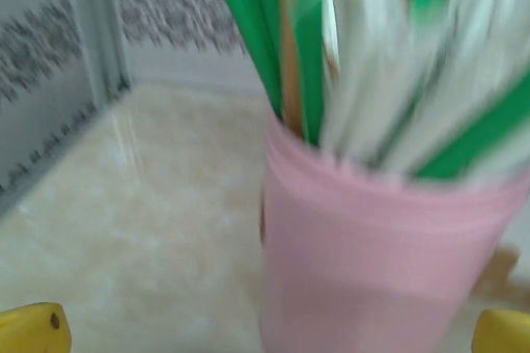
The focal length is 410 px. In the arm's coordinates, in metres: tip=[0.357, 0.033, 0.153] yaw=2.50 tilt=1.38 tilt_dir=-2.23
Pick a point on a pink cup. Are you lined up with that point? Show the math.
Pink cup: at (374, 260)
Spot straight below the gripper: below the image
Error right in the image ≈ 0.039 m
Error up in the image ≈ 0.045 m
Image right, in the arm's axes = (cos(yaw), sin(yaw)) = (cos(2.50), sin(2.50)) = (-0.801, 0.598)
Image up, in the arm's axes = (-sin(yaw), cos(yaw)) = (-0.598, -0.801)
Move = error right * image right + error up * image up = 0.039 * (-0.801, 0.598) + 0.045 * (-0.598, -0.801) = (-0.058, -0.013) m
New position = tip + move = (0.357, 0.033) + (-0.058, -0.013) = (0.299, 0.020) m
Distance to move = sqrt((-0.058)^2 + (-0.013)^2) = 0.059 m
Lined up (within 0.02 m)? 0.059 >= 0.02, so no
